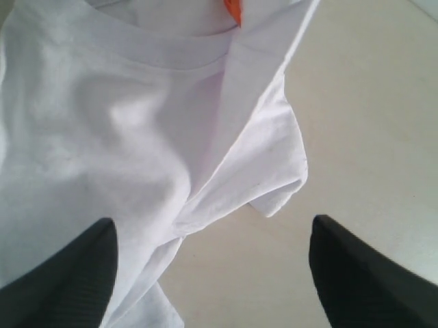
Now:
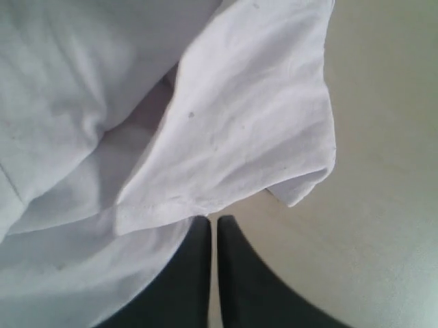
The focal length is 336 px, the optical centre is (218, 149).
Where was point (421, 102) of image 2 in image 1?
[390, 108]
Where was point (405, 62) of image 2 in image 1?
[371, 72]
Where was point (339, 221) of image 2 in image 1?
hidden
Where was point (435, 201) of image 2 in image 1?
[414, 200]
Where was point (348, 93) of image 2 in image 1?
[319, 106]
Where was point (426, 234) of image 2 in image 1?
[408, 233]
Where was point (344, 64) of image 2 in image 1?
[313, 79]
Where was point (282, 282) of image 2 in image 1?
on the gripper
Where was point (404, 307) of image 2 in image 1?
hidden
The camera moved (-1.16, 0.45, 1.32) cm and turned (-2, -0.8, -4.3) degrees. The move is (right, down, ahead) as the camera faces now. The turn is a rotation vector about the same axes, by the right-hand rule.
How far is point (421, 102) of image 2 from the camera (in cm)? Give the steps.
Same point in image 1: (390, 108)
Lens distortion: small
Without the rotation = (390, 108) rotated by (2, 0.8, 4.3) degrees = (400, 109)
Parallax in x = 400 - 421 = -21 px
Pixels from centre = 400 - 218 = 182 px
Depth = (focal length * move right - pixels from centre * move ahead) / parallax = (336 * (-1.16) - 182 * 1.32) / (-21) = (-389.76 - 240.24) / (-21) = -630 / (-21) = 30.0 cm
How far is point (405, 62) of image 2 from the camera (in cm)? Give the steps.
Same point in image 1: (371, 72)
Lens distortion: small
Without the rotation = (371, 72) rotated by (2, 0.8, 4.3) degrees = (384, 71)
Parallax in x = 384 - 405 = -21 px
Pixels from centre = 384 - 218 = 166 px
Depth = (focal length * move right - pixels from centre * move ahead) / parallax = (336 * (-1.16) - 166 * 1.32) / (-21) = (-389.76 - 219.12) / (-21) = -608.88 / (-21) = 29.0 cm
